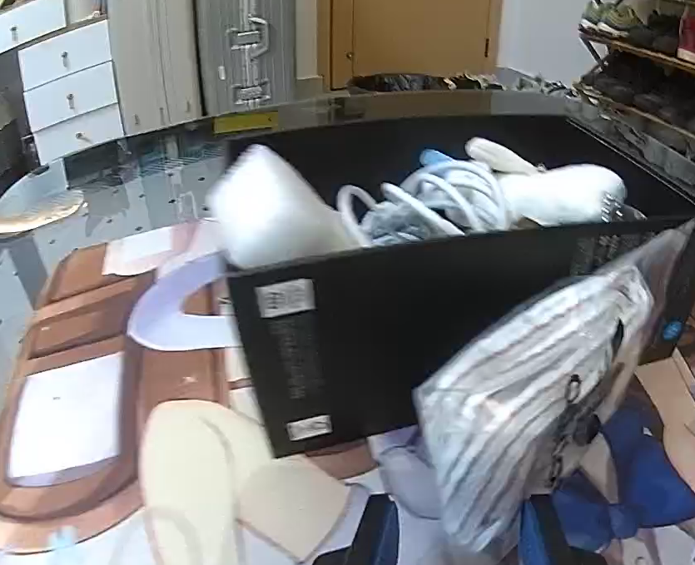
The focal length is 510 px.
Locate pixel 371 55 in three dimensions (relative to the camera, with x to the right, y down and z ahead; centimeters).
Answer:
(6.6, -111.8, 234.3)

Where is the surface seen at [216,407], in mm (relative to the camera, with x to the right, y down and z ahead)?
(-52, 46, 191)

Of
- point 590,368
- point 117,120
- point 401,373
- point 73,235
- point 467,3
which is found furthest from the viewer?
point 467,3

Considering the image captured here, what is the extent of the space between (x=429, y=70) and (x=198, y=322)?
2.54 meters

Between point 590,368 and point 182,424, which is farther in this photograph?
point 182,424

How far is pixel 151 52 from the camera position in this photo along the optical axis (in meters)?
1.58

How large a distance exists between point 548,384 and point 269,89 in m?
1.87

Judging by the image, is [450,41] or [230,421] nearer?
[230,421]

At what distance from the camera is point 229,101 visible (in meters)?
1.78

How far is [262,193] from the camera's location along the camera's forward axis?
132 mm

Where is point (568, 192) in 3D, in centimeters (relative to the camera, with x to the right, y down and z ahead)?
(8.1, -3.7, 17.9)

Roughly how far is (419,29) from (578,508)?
2580 mm

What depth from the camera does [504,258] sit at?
142mm

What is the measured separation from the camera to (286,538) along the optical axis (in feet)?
0.47

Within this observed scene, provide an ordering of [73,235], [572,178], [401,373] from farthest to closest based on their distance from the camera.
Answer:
[73,235] > [572,178] > [401,373]

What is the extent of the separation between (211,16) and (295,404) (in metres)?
1.80

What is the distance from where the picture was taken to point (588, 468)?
15.2 cm

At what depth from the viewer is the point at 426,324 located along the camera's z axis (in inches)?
5.89

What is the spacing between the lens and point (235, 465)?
0.17 m

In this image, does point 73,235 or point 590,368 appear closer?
point 590,368

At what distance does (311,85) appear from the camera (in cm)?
230.3

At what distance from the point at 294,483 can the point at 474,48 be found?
2.73 m

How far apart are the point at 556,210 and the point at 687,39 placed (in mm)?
1532
